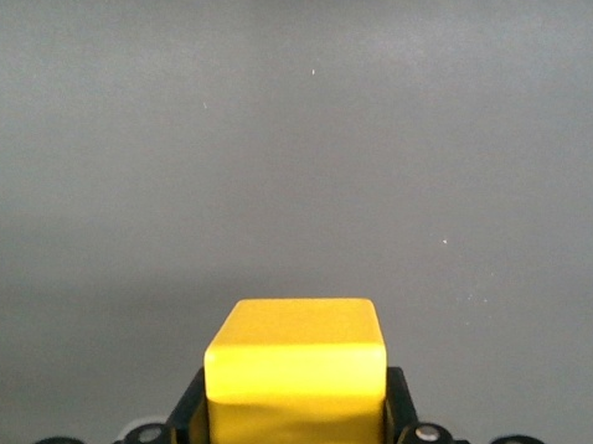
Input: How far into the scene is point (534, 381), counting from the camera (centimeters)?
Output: 55.4 centimeters
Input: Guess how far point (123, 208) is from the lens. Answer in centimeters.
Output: 55.8 centimeters
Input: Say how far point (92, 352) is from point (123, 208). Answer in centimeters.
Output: 18.7 centimeters
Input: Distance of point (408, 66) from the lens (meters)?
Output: 0.500 meters
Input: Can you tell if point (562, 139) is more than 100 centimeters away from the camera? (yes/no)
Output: no
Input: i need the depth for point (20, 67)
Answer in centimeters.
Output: 53.8 centimeters
